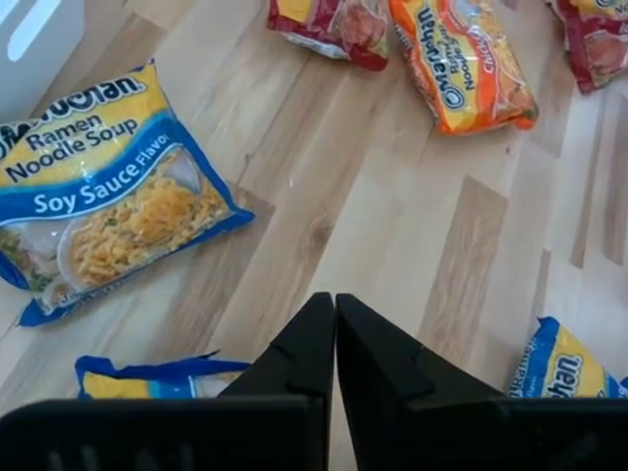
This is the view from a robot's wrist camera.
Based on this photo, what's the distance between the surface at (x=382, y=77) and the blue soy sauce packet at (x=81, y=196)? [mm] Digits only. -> 267
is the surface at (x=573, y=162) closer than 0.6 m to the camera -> Yes
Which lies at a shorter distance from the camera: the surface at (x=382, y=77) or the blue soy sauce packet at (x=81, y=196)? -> blue soy sauce packet at (x=81, y=196)
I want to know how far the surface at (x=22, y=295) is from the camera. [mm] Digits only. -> 228
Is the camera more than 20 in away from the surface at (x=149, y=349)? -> No
